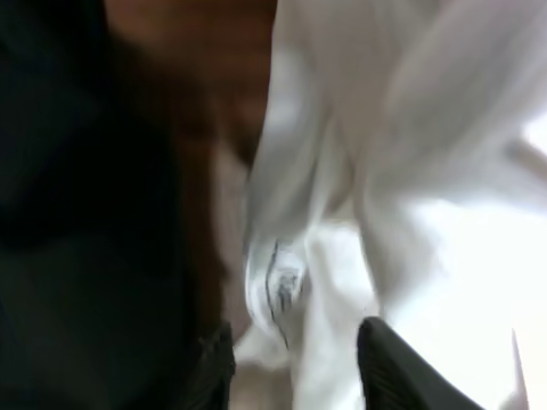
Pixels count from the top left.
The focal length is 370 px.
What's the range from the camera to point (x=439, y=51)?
0.095 metres.
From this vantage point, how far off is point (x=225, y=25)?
0.107 metres.
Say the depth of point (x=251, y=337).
0.158 metres.
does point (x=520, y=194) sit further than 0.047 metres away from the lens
Yes.
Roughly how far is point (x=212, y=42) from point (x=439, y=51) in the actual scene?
0.064 metres.
